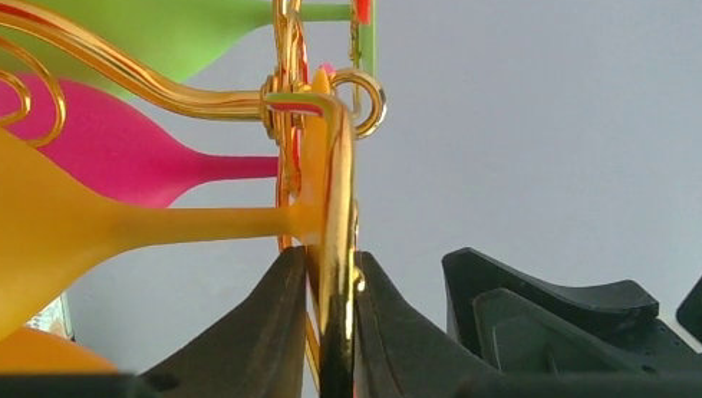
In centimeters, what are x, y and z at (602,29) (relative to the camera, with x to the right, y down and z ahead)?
(26.0, -17.6, 63.6)

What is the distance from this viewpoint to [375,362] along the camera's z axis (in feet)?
0.27

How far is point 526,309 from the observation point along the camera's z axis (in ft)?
0.77

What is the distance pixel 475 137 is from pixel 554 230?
143 millimetres

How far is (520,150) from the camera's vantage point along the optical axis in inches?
26.84

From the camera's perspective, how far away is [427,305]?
0.75 m

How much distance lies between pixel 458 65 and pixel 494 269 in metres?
0.44

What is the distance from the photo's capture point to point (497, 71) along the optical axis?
0.66 m

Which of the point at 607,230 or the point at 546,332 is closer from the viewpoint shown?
the point at 546,332

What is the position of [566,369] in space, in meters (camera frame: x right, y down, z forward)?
(0.083, 0.066, 0.241)

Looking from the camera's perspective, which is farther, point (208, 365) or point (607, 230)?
point (607, 230)

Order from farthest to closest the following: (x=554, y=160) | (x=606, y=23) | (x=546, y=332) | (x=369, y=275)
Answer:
(x=554, y=160)
(x=606, y=23)
(x=546, y=332)
(x=369, y=275)

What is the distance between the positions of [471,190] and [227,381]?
64.7 cm

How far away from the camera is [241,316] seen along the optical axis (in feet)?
0.33

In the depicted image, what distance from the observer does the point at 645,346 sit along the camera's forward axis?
0.29m

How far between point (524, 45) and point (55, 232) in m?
0.59

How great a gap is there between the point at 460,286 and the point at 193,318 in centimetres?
60.3

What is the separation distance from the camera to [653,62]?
0.64 m

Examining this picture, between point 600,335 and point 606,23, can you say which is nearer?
point 600,335

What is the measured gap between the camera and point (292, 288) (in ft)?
0.38

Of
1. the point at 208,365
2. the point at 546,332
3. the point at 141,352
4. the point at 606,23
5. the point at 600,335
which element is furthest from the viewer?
the point at 141,352

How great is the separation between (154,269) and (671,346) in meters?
0.62

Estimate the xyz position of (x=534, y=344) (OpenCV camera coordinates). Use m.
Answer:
(0.070, 0.055, 0.237)
